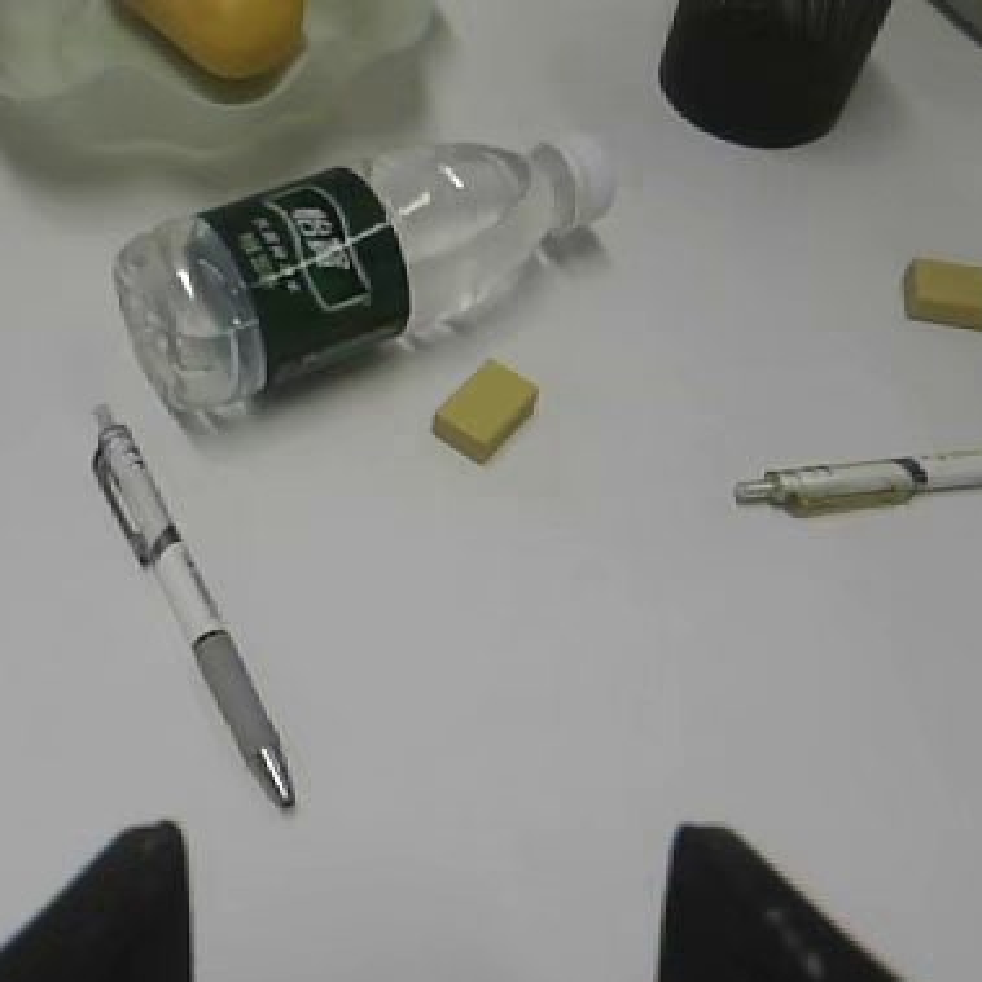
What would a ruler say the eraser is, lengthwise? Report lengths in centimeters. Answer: around 3.4 cm
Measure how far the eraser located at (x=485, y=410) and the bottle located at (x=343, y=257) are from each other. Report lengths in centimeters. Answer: around 6.8 cm
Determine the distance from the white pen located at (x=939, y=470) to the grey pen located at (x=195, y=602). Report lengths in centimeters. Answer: around 24.7 cm
